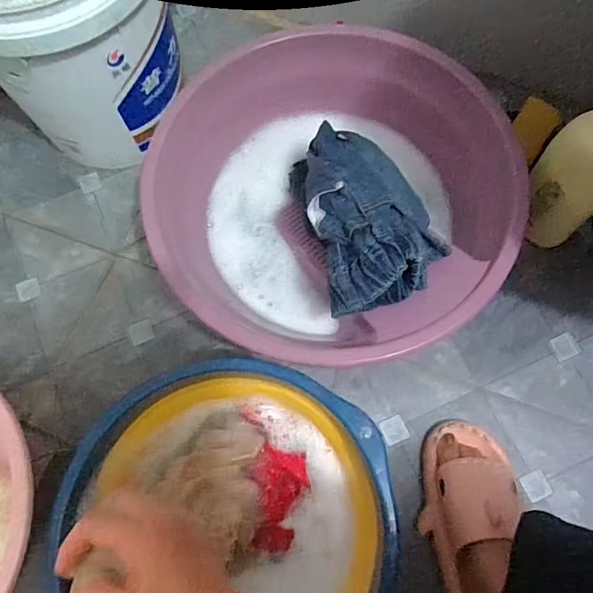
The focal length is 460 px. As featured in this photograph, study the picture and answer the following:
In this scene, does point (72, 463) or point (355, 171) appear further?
point (355, 171)

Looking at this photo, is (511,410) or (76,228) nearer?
(511,410)

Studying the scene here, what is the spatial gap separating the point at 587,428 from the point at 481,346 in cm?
18.4

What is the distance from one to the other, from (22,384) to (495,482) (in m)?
0.66

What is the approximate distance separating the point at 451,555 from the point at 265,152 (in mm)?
627

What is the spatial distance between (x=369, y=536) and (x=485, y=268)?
13.38 inches

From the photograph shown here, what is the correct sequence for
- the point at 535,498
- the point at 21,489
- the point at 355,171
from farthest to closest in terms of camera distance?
1. the point at 535,498
2. the point at 355,171
3. the point at 21,489

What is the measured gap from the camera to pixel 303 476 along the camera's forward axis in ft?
1.89

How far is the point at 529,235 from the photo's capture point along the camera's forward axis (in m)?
0.69

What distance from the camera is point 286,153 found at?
2.434ft

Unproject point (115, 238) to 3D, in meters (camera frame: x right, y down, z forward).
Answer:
(-0.297, -0.096, 0.759)

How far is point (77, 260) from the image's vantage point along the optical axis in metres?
0.75

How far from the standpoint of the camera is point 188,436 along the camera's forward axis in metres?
0.58

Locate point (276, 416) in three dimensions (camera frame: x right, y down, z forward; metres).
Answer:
(-0.026, 0.155, 0.594)

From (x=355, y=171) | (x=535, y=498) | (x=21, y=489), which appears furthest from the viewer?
(x=535, y=498)

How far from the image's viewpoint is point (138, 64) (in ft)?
2.10

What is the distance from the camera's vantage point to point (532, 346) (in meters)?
0.70

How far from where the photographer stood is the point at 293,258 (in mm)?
687

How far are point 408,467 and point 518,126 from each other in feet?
1.91

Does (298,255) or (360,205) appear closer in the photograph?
(360,205)

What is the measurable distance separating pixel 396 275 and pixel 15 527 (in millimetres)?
472

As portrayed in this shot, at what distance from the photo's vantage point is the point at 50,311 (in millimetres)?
717

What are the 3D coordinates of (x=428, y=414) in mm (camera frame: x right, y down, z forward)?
(196, 176, 687)
